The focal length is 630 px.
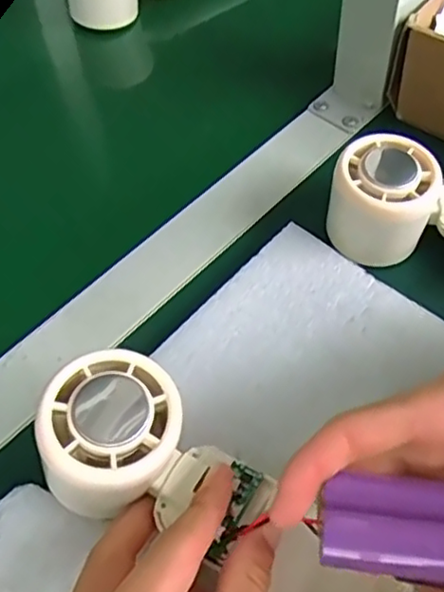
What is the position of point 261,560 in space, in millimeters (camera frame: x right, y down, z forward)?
(15, 97, 238)

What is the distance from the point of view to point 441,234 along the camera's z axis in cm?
35.1

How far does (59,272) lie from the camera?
3.380 ft

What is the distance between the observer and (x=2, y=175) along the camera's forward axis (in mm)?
959

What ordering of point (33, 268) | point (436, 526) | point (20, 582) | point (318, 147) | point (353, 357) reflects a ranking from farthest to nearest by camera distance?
point (33, 268)
point (318, 147)
point (353, 357)
point (20, 582)
point (436, 526)

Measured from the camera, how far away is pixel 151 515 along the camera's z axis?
0.26 meters

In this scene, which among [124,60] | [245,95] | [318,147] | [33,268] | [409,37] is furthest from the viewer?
[33,268]

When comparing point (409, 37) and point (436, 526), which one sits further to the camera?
point (409, 37)

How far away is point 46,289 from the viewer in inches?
40.57

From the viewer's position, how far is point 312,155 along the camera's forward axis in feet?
1.36

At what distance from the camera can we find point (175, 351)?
1.084 feet

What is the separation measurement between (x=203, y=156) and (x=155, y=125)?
0.09 metres

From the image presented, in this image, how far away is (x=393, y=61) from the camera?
393 mm

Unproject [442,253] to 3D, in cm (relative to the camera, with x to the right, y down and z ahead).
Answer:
(12.6, -2.4, 35.4)

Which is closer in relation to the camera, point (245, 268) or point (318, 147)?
point (245, 268)

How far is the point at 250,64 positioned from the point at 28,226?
429mm

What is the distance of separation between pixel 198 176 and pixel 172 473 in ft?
2.44

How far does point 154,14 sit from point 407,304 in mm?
346

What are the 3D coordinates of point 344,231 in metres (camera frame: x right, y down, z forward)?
(0.069, -0.036, 0.350)

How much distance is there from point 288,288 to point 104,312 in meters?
0.10

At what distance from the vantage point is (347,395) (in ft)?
1.04

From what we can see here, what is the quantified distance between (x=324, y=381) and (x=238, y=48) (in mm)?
628

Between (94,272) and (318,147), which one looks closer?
(318,147)
